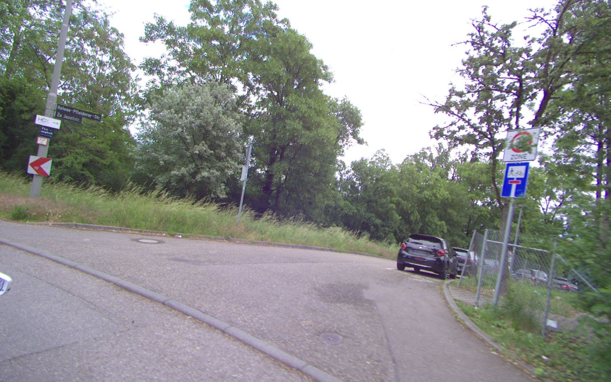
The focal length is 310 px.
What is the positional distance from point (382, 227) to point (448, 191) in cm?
1334

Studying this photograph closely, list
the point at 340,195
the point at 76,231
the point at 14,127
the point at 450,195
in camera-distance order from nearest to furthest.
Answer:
the point at 76,231 → the point at 14,127 → the point at 340,195 → the point at 450,195

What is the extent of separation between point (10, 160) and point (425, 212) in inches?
1522

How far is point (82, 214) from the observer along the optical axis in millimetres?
8520

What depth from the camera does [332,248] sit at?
15068mm

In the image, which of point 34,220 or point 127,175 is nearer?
point 34,220

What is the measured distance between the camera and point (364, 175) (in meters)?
37.9

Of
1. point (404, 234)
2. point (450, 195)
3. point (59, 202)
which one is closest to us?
point (59, 202)

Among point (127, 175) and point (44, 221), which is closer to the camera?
point (44, 221)

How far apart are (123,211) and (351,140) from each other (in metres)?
45.3

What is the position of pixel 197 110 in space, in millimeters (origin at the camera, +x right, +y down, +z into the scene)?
(-5027, -3896, 14366)

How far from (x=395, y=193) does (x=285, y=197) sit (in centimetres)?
1459

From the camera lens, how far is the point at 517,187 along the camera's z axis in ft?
18.4

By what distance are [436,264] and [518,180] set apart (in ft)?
18.6

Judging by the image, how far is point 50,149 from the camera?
604 inches

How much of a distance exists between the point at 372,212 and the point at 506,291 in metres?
28.4

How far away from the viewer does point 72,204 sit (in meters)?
9.05

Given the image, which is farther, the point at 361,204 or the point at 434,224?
the point at 361,204

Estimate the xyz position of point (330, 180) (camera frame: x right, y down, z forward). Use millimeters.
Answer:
(1640, -1266, 22091)

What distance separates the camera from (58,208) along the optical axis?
27.9 feet

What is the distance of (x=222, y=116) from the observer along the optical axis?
14564 mm

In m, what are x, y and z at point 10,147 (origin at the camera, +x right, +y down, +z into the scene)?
(-15.70, -2.62, 16.61)

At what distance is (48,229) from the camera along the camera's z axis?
7439 millimetres
